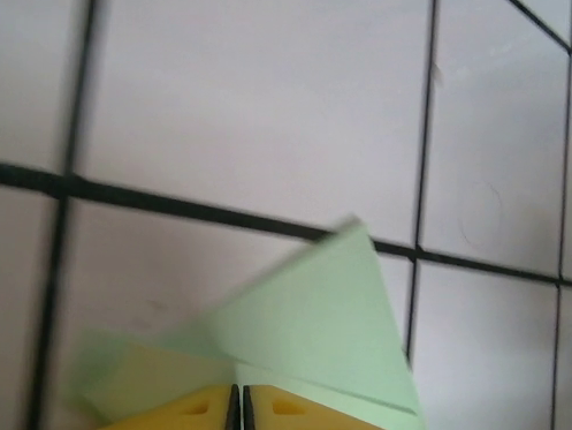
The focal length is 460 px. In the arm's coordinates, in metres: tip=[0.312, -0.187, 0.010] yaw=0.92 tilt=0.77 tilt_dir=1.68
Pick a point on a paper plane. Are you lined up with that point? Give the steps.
Paper plane: pixel (317, 318)
Going straight down, the gripper lands at: (230, 400)
Offset right in the image: about 0.025 m
Offset up in the image: about 0.015 m
Image right, in the arm's axes = (cos(yaw), sin(yaw)) = (cos(0.92), sin(0.92)) = (0.606, 0.796)
Image up, in the arm's axes = (-sin(yaw), cos(yaw)) = (-0.796, 0.606)
Move = offset right * image right + offset up * image up = 0.025 * (0.606, 0.796) + 0.015 * (-0.796, 0.606) = (0.003, 0.029) m
Target = tip + move = (0.312, -0.187) + (0.003, 0.029) = (0.315, -0.158) m
Length of the move = sqrt(0.003^2 + 0.029^2) = 0.029 m
Lined up (within 0.02 m)? 0.029 >= 0.02, so no
